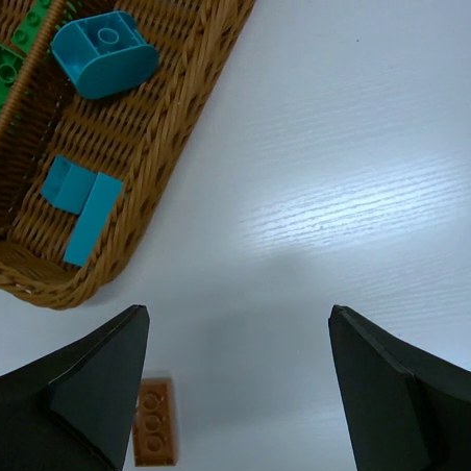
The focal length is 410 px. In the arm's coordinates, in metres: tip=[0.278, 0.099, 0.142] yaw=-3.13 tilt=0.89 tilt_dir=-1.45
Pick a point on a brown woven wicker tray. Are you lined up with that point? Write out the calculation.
Brown woven wicker tray: at (2, 234)
Spot straight below the gripper: (269, 289)
Offset right in the image ≈ -0.202 m
Offset up in the image ≈ 0.042 m
Image right, in the arm's axes = (cos(yaw), sin(yaw)) = (cos(-3.13), sin(-3.13)) = (-1.000, -0.012)
Image up, in the arm's axes = (-sin(yaw), cos(yaw)) = (0.012, -1.000)
Move = offset right × image right + offset up × image up = -0.202 × (-1.000, -0.012) + 0.042 × (0.012, -1.000) = (0.203, -0.040) m
Goal = tip + move = (0.278, 0.099) + (0.203, -0.040) = (0.481, 0.059) m
Length of the move = √(0.203² + (-0.040)²) = 0.207 m
Lined up (within 0.02 m)? 0.207 ≥ 0.02, so no
